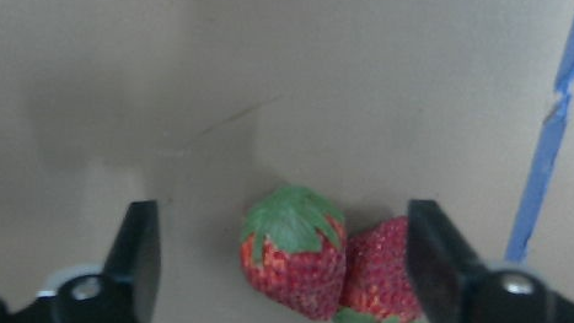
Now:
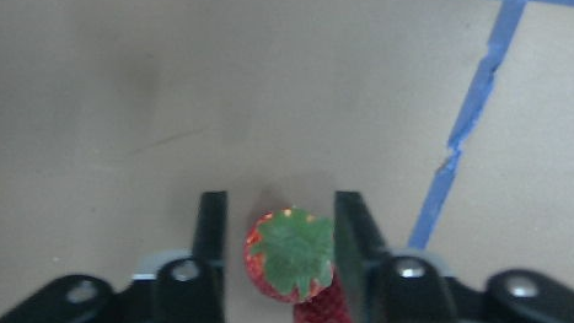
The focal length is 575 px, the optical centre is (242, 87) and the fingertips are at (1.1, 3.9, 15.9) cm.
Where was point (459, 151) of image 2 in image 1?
[568, 95]
